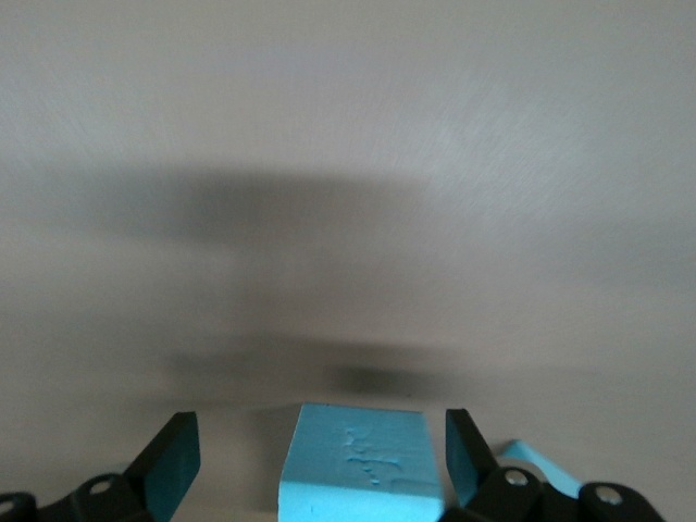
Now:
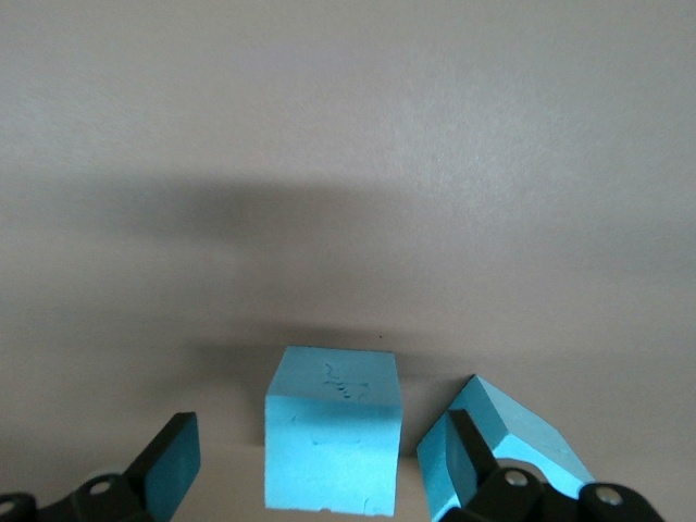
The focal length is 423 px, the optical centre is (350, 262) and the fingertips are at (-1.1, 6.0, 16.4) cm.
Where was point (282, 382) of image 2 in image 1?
[297, 459]
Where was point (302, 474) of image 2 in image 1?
out of view
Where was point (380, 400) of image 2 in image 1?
[414, 488]
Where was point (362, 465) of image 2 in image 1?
out of view
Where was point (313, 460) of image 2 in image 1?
out of view
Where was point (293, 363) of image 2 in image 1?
[309, 430]
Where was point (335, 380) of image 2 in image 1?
[359, 456]
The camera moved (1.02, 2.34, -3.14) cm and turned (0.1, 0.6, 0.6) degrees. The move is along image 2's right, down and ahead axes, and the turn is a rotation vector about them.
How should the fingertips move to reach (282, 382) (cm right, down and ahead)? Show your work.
In image 1: (297, 459)
Lens distortion: small
With the camera's turn undone = (297, 459) rotated by (-0.1, -0.6, -0.6) degrees = (295, 461)
Shift in y = 461 − 382 = 79 px
Pixels from centre = 461 − 262 = 199 px
Depth = (focal length × move down − pixels from centre × move ahead) ÷ shift = (423 × 2.34 − 199 × (-3.14)) ÷ 79 = (989.82 − (-624.86)) ÷ 79 = 1614.68 ÷ 79 = 20.4 cm
Right of the camera = (x − centre x) × depth ÷ focal length = (282 − 350) × 20.4 ÷ 423 = -3.3 cm
Down from the camera = (y − centre y) × depth ÷ focal length = (382 − 262) × 20.4 ÷ 423 = 5.8 cm
From the fingertips = (right, down, depth) − fingertips = (-3.3, 5.8, 20.4) − (-1.1, 6.0, 16.4) = (-2.2, -0.2, 4.0) cm
Between the fingers? no
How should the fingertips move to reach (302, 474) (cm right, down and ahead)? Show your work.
In image 1: out of view, so can't triangulate
Depth by eye ≈ 19.4 cm
Right of the camera = (x − centre x) × depth ÷ focal length = (302 − 350) × 19.4 ÷ 423 = -2.2 cm
Down from the camera = (y − centre y) × depth ÷ focal length = (474 − 262) × 19.4 ÷ 423 = 9.7 cm
From the fingertips = (right, down, depth) − fingertips = (-2.2, 9.7, 19.4) − (-1.1, 6.0, 16.4) = (-1.1, 3.7, 3.0) cm
Between the fingers? no
